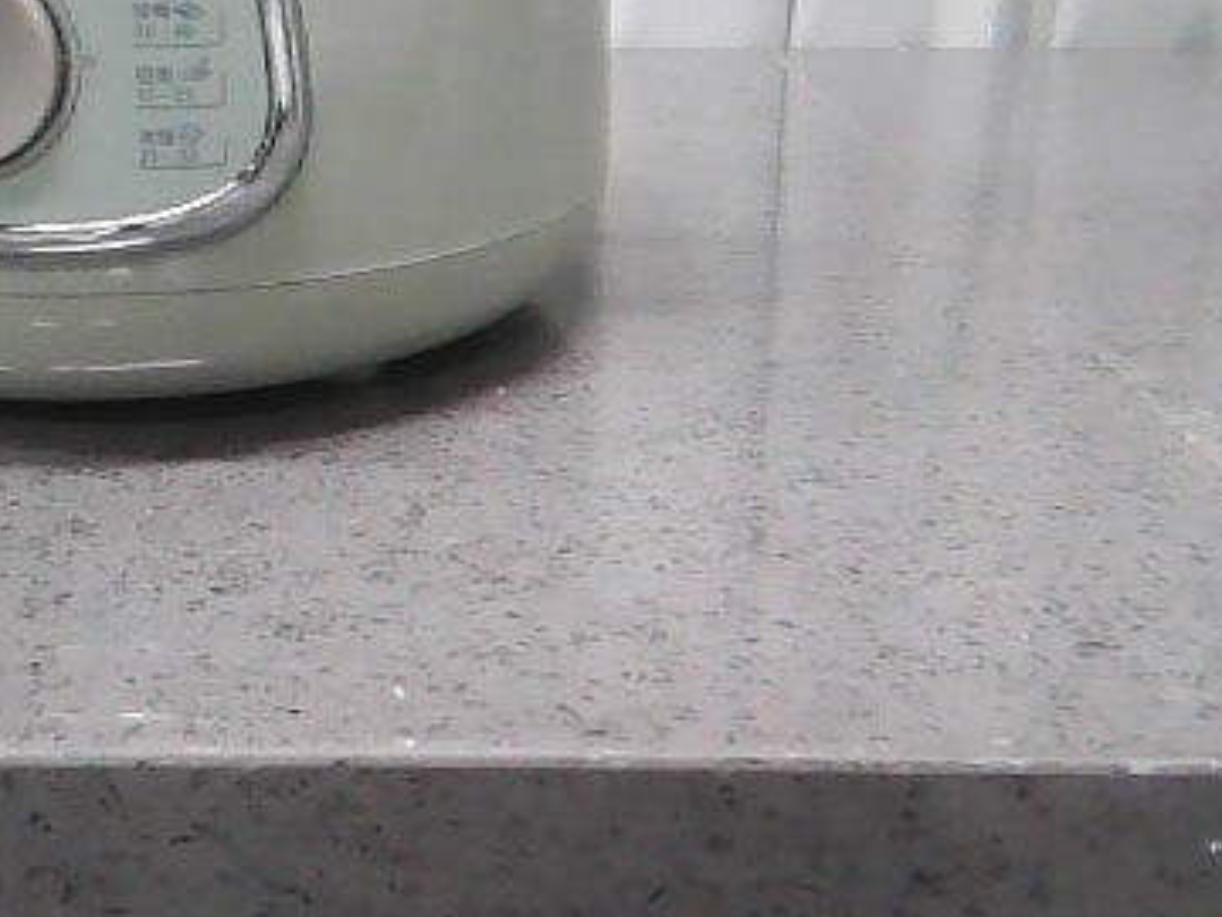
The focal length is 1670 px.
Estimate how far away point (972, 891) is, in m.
0.259
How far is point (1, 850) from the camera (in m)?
0.258
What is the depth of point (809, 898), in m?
0.260
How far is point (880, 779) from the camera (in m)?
0.252
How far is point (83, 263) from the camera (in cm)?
33.0
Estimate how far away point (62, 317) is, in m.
0.331
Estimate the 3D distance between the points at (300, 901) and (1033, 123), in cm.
74.4
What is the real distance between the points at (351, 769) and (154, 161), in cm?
12.9
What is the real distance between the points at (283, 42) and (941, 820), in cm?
18.9
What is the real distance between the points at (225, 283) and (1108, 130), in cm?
65.2
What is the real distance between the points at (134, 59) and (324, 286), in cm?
6.1
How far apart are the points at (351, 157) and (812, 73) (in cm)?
55.8
